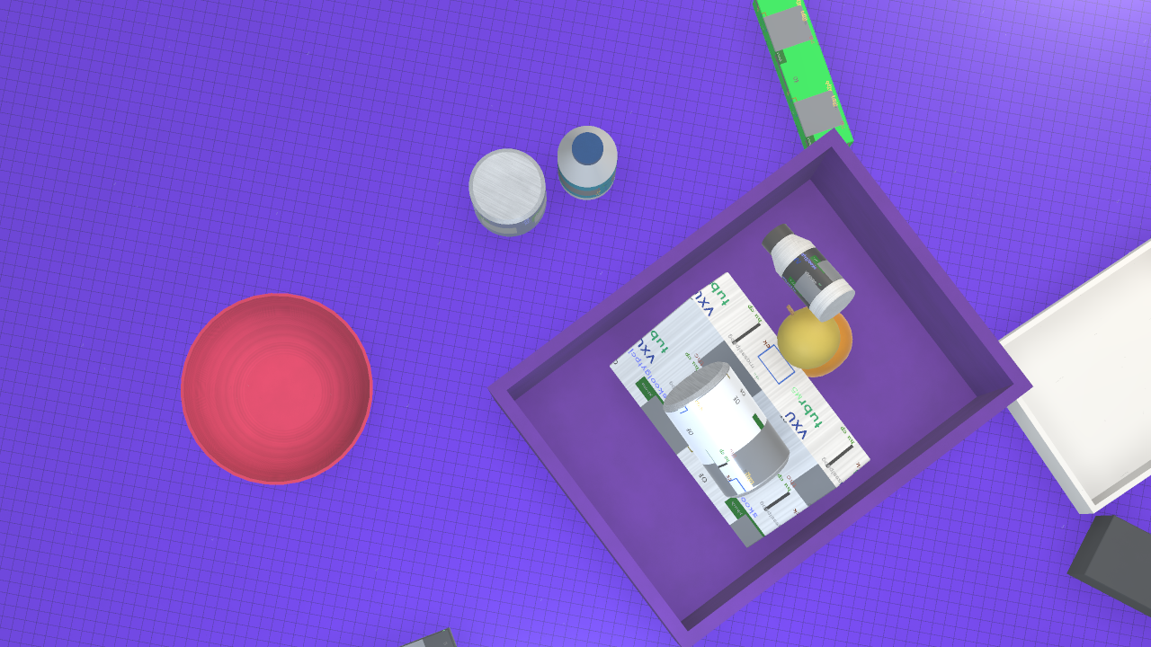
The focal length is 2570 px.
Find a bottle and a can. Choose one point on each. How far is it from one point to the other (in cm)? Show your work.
Bottle: pixel (586, 163), depth ≈ 242.9 cm
Can: pixel (508, 192), depth ≈ 247.5 cm
Offset across the image ≈ 7.9 cm
Depth offset = 247.5 - 242.9 = 4.6 cm
Distance = √(offset across the image² + depth offset²) = √(7.9² + 4.6²) = 9.1 cm
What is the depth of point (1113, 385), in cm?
256.7
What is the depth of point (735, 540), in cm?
255.4
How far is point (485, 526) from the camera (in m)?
2.559
